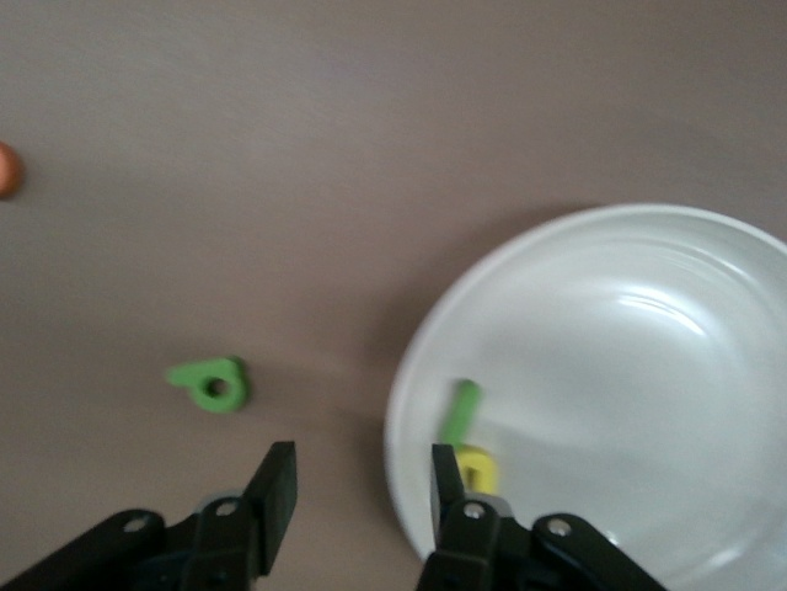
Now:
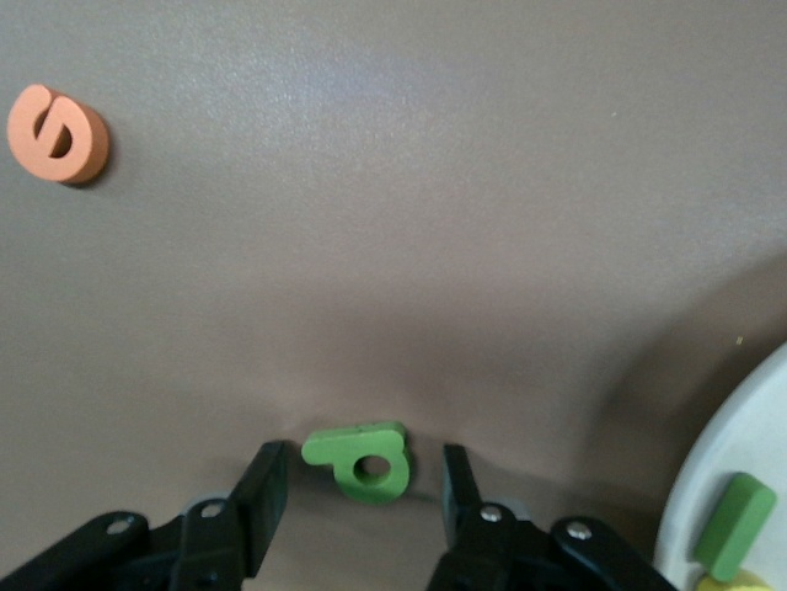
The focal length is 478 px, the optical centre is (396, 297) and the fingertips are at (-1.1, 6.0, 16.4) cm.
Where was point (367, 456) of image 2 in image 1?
[211, 378]
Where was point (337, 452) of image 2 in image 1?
[190, 376]
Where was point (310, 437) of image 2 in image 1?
[171, 367]
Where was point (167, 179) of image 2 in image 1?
[74, 189]
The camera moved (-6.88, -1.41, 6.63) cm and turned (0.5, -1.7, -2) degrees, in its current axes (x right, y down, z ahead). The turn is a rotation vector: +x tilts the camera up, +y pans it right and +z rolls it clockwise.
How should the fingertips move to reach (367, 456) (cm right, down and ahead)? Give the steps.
Same point in image 1: (211, 378)
Lens distortion: small
With the camera's turn undone = (211, 378) rotated by (-0.5, 1.7, 2) degrees = (224, 375)
Disparity in x = 224 - 367 = -143 px
Pixels from centre = 224 - 396 = -172 px
Depth = (focal length * move right - pixels from centre * move ahead) / disparity = (478 * (-6.88) - (-172) * 6.63) / (-143) = (-3288.64 - (-1140.36)) / (-143) = -2148.28 / (-143) = 15.0 cm
Right of the camera = (x - centre x) * depth / focal length = (367 - 396) * 15.0 / 478 = -0.9 cm
Down from the camera = (y - centre y) * depth / focal length = (456 - 297) * 15.0 / 478 = 5.0 cm
Offset = (right, down, depth) - fingertips = (-0.9, 5.0, 15.0) - (-1.1, 6.0, 16.4) = (0.2, -1.0, -1.4) cm
If I closed now, would that point be between the fingertips? maybe
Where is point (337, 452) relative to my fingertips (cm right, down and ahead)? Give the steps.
Same point in image 1: (190, 376)
Lens distortion: small
With the camera's turn undone = (190, 376) rotated by (-0.5, 1.7, 2) degrees = (204, 372)
Disparity in x = 204 - 337 = -133 px
Pixels from centre = 204 - 396 = -192 px
Depth = (focal length * move right - pixels from centre * move ahead) / disparity = (478 * (-6.88) - (-192) * 6.63) / (-133) = (-3288.64 - (-1272.96)) / (-133) = -2015.68 / (-133) = 15.2 cm
Right of the camera = (x - centre x) * depth / focal length = (337 - 396) * 15.2 / 478 = -1.9 cm
Down from the camera = (y - centre y) * depth / focal length = (452 - 297) * 15.2 / 478 = 4.9 cm
Offset = (right, down, depth) - fingertips = (-1.9, 4.9, 15.2) - (-1.1, 6.0, 16.4) = (-0.8, -1.1, -1.2) cm
If I closed now, would that point be between the fingertips? maybe
